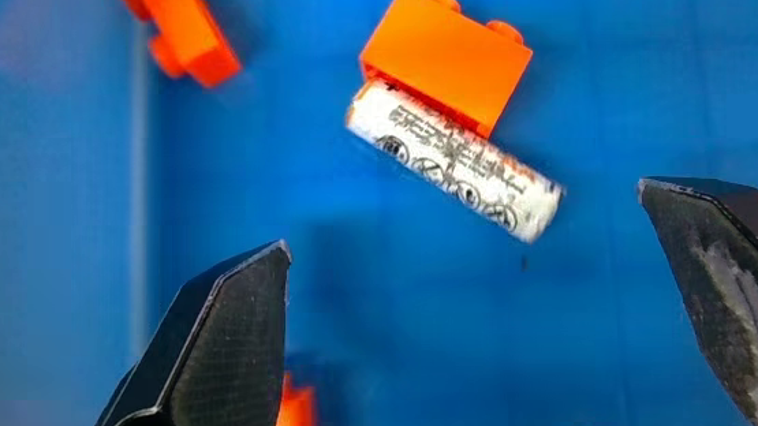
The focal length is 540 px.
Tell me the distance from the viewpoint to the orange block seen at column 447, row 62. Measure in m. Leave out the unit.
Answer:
0.113
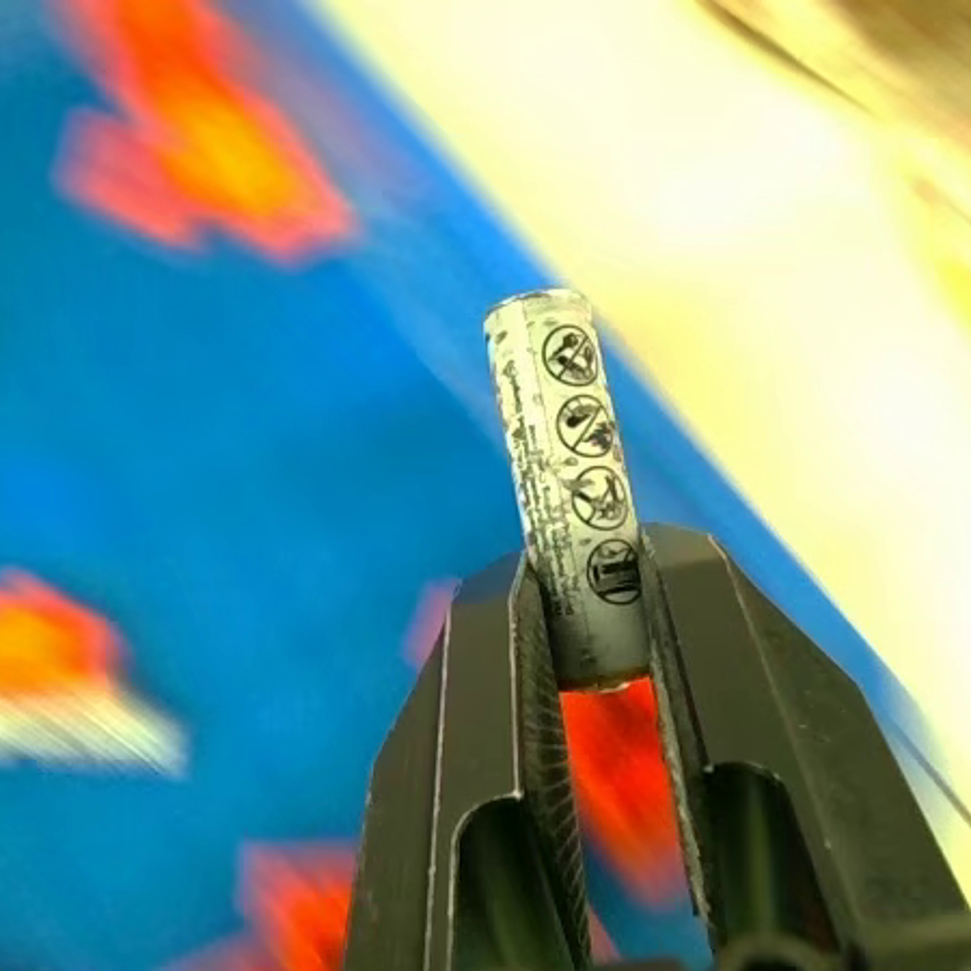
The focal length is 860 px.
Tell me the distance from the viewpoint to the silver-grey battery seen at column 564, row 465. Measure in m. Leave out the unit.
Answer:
0.100
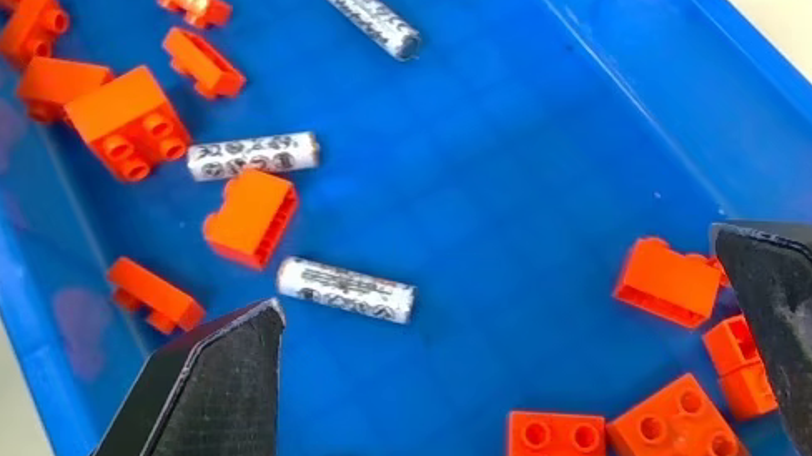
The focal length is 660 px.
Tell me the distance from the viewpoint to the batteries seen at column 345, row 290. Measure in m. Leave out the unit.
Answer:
0.215
